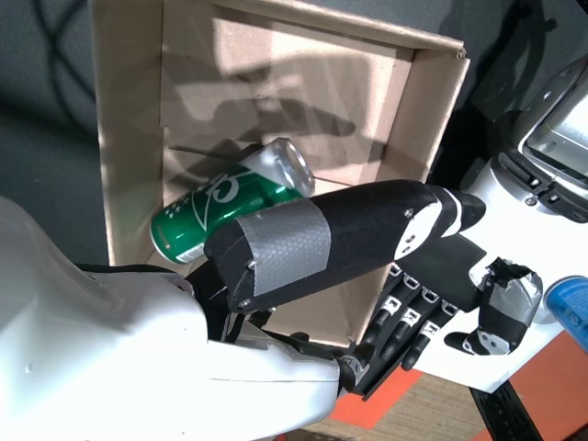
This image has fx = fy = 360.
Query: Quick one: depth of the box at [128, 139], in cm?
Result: 22.9 centimetres.
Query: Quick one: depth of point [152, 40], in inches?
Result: 9.4 inches.
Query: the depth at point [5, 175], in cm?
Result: 31.7 centimetres.
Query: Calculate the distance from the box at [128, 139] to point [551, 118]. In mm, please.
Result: 234 millimetres.
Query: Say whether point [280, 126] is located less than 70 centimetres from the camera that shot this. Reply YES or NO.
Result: YES.
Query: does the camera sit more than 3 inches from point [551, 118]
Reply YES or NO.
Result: YES.
